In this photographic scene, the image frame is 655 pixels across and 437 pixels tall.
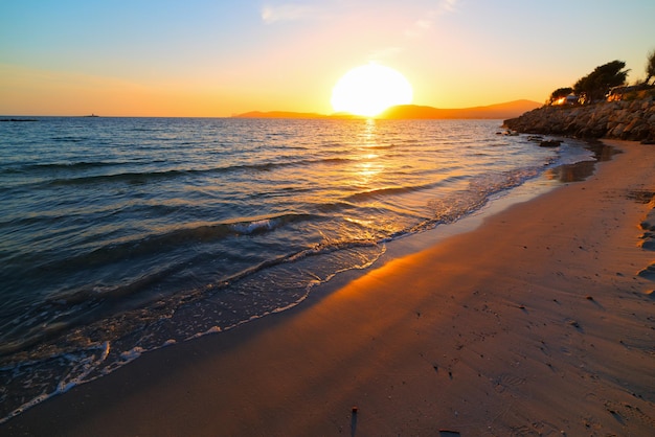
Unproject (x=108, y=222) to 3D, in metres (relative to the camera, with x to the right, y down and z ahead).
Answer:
(-7.00, 0.12, 9.63)

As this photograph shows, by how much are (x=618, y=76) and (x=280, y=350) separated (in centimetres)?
9169

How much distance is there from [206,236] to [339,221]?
4250 millimetres

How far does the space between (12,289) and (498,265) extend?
1008cm

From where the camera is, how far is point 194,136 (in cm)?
4759

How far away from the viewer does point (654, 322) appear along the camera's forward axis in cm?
430

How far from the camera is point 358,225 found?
9.91m

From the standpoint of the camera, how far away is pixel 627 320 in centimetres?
441

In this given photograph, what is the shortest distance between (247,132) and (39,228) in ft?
194

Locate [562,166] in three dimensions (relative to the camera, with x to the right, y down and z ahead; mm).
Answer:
(16361, -3607, 21016)

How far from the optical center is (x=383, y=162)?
24281 millimetres

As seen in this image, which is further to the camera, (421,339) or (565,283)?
(565,283)

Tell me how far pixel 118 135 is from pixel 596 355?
187 ft

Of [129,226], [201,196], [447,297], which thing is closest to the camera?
[447,297]

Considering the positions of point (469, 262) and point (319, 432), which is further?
point (469, 262)

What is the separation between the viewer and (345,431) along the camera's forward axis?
3.00 metres

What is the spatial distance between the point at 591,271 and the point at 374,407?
18.4ft

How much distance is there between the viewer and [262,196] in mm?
13273

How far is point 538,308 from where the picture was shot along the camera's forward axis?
4.88m

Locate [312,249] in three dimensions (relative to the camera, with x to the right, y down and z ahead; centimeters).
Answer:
(-40, 81, 796)

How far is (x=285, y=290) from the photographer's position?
598cm

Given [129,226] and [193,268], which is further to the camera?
[129,226]

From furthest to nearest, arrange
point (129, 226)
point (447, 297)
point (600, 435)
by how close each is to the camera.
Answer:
1. point (129, 226)
2. point (447, 297)
3. point (600, 435)
